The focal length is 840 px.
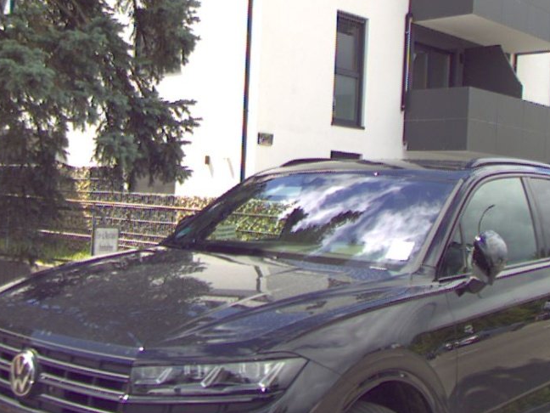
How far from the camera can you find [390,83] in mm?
19077

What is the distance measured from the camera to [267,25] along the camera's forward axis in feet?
52.1

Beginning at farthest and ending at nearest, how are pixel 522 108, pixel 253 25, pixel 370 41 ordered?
1. pixel 522 108
2. pixel 370 41
3. pixel 253 25

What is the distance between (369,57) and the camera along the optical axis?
18463 mm

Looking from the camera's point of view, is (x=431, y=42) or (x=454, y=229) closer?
(x=454, y=229)

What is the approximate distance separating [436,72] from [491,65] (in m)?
1.43

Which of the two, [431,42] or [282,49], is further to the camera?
[431,42]

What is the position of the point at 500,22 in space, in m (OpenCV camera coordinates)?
(5.04, -4.05, 20.30)

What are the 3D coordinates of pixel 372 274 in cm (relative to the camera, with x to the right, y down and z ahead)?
(38, 26, 347)

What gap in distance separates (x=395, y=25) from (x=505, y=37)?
14.8ft

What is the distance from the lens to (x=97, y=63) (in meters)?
6.48

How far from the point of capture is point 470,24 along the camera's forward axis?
20525 mm

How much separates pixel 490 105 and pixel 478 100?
0.49m

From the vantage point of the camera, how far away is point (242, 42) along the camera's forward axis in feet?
52.6

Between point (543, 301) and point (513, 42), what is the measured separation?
64.0 ft

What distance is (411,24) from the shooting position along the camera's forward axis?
19462 millimetres

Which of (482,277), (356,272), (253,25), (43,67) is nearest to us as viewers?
(356,272)

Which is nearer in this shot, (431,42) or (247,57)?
(247,57)

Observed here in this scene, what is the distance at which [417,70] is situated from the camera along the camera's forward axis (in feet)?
75.4

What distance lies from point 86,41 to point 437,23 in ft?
50.9

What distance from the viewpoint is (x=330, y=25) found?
17.4 m

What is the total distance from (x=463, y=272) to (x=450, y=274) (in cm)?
23

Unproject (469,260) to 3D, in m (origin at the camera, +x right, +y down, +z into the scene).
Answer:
(0.84, 0.23, 3.89)
